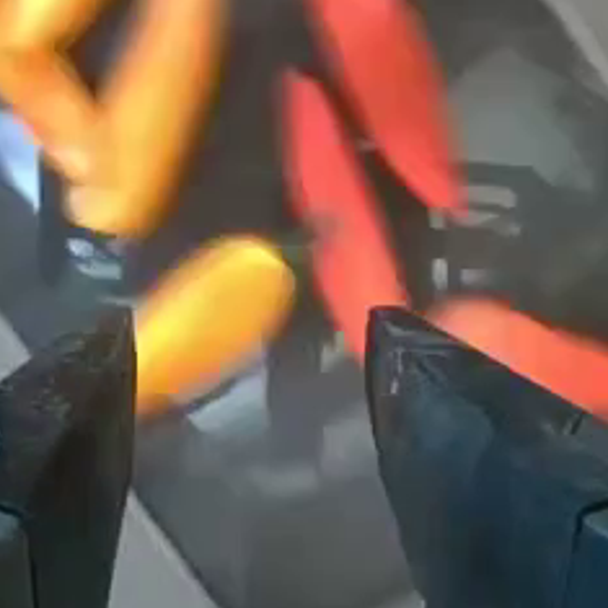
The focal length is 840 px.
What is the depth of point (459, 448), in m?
0.078
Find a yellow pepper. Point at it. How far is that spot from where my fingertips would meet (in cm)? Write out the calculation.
Where the fingertips would meet: at (261, 350), depth ≈ 11.0 cm
Yellow pepper: at (164, 76), depth ≈ 14.6 cm
Forward = object depth − fingertip depth = 14.6 − 11.0 = 3.6 cm
Right of the fingertips ≈ -1.4 cm
Down from the fingertips ≈ -4.1 cm
Straight-line distance = √(forward² + right² + down²) = √(3.6² + (-1.4)² + (-4.1)²) = 5.6 cm
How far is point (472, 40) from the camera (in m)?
0.154
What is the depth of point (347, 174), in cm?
15.3
